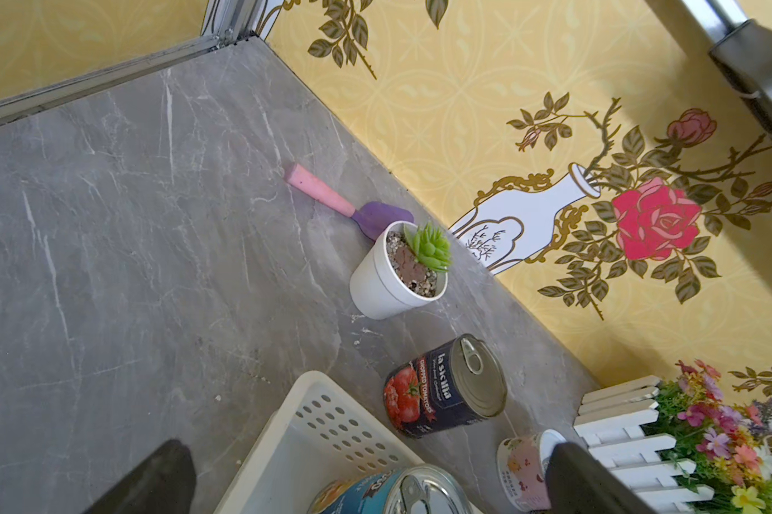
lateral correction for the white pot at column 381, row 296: right
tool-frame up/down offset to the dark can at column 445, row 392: 17.3 centimetres down
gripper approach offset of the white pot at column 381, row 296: 28.1 centimetres
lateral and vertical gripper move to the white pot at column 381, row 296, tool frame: 2.0 centimetres to the right, 13.8 centimetres down
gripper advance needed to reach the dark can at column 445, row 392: 18.6 centimetres
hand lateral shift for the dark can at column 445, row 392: 7.4 centimetres to the right
